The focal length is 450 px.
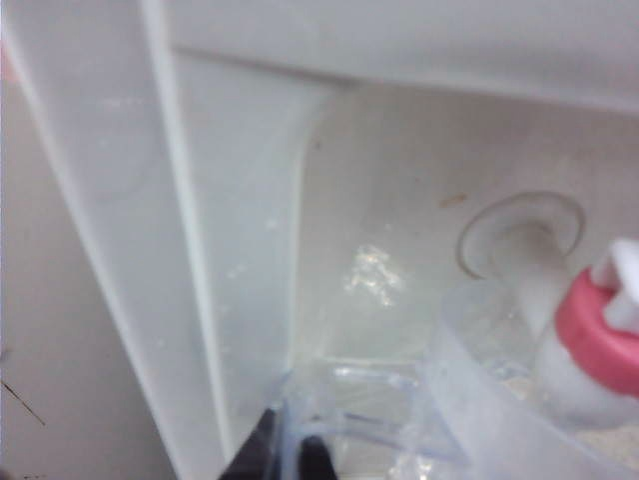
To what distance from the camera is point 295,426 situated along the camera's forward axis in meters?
0.09

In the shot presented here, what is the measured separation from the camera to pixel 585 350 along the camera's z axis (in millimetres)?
77

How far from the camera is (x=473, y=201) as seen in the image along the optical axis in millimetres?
117

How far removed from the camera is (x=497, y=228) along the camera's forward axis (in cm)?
12.0

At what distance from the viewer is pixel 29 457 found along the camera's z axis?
0.21 meters
